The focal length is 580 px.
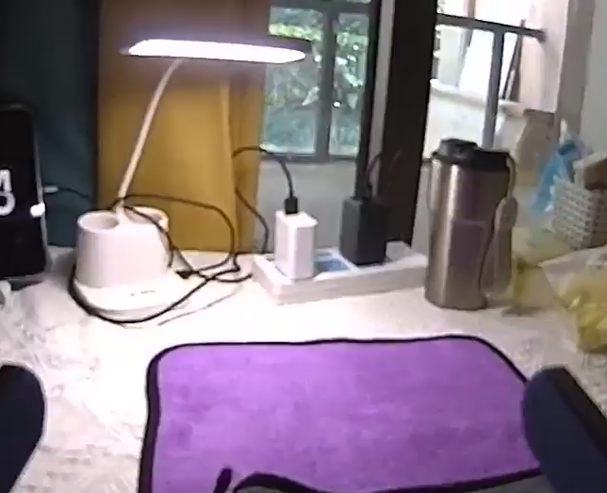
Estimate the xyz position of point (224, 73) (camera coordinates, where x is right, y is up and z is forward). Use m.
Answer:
(-0.074, 0.163, 0.524)

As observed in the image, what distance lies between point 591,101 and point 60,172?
7.684 feet

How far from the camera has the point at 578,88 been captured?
2231 mm

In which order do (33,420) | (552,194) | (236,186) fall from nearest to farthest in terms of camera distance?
(33,420) → (236,186) → (552,194)

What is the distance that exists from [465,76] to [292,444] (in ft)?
7.988

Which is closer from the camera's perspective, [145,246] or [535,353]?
[535,353]

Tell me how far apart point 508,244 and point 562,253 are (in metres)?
0.101

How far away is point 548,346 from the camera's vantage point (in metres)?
0.507

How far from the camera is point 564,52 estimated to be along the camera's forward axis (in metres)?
2.166

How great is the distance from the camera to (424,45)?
70.1 cm

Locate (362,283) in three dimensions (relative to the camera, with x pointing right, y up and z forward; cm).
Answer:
(6.1, -3.8, 59.3)

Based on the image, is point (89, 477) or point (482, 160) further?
point (482, 160)

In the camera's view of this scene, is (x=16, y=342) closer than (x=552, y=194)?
Yes

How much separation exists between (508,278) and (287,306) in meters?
0.221

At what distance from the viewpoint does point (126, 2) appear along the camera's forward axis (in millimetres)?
490

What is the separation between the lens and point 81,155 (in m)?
0.572

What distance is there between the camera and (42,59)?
0.518m

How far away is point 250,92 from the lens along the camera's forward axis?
1.845ft

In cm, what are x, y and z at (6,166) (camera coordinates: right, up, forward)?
(-29.5, 7.7, 51.7)

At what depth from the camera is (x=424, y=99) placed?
728 mm

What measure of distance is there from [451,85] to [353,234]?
87.95 inches

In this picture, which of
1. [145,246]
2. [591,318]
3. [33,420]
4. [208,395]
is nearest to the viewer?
[33,420]

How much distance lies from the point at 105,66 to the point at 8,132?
0.122 meters
